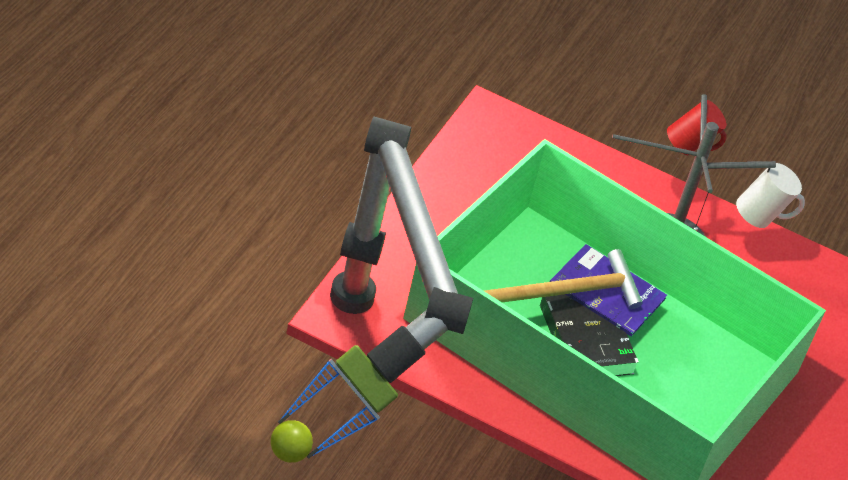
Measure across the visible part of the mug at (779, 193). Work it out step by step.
Actual size: about 12.0 cm
Endpoints: (750, 223), (796, 177)
Size in pixels = sqrt((796 - 750)^2 + (223 - 177)^2) = 65 px
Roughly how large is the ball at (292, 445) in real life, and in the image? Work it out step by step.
Actual size: about 6.6 cm
Endpoints: (292, 420), (292, 462)
Size in pixels = 462 - 420 = 42 px
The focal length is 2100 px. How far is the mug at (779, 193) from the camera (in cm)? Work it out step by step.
Distance = focal length * actual size / size in pixels = 2100 * 12.0 / 65 = 387.7 cm
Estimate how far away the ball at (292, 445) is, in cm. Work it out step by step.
Distance = focal length * actual size / size in pixels = 2100 * 6.6 / 42 = 330.0 cm
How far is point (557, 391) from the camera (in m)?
3.58
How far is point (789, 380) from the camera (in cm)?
375.3
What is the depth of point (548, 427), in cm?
360.4
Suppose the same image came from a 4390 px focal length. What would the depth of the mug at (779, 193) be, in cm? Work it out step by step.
Distance = focal length * actual size / size in pixels = 4390 * 12.0 / 65 = 810.5 cm
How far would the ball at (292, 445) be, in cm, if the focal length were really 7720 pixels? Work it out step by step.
Distance = focal length * actual size / size in pixels = 7720 * 6.6 / 42 = 1213.1 cm
